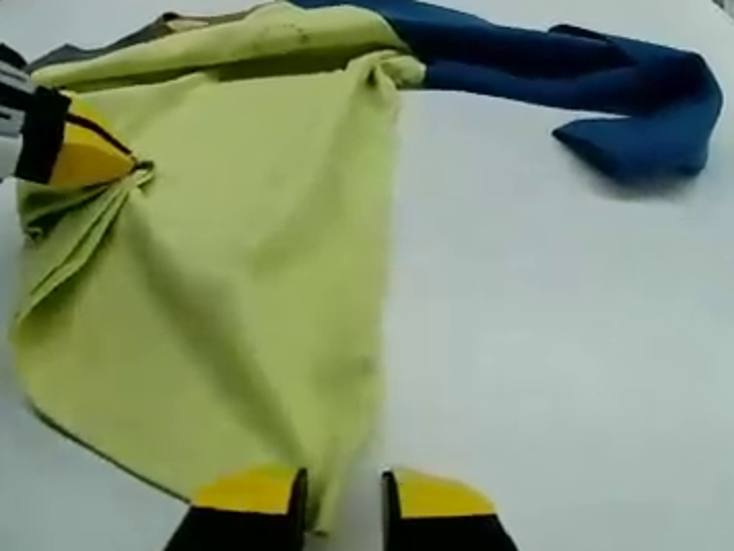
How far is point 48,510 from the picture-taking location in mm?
109

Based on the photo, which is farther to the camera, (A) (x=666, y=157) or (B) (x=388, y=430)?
(A) (x=666, y=157)

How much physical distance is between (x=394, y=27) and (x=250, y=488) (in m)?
0.241

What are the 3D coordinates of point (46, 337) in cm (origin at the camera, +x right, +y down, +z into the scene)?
(-13.5, 2.7, 14.7)

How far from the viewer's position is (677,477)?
0.355ft

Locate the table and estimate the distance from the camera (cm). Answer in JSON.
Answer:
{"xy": [640, 339], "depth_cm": 13.9}

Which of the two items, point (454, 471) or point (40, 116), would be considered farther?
point (40, 116)

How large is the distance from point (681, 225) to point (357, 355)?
0.533ft

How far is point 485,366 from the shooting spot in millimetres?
139

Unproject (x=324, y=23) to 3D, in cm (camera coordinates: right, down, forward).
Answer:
(-2.3, -15.1, 22.9)

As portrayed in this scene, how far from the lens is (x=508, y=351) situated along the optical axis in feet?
0.463

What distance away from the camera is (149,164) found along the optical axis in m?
0.200

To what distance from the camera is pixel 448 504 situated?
0.085 m

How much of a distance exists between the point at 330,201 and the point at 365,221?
17 millimetres

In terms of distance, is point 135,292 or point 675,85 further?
point 675,85

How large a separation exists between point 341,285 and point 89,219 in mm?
126

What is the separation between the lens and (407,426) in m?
0.129

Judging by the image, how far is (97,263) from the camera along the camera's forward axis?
0.548 ft
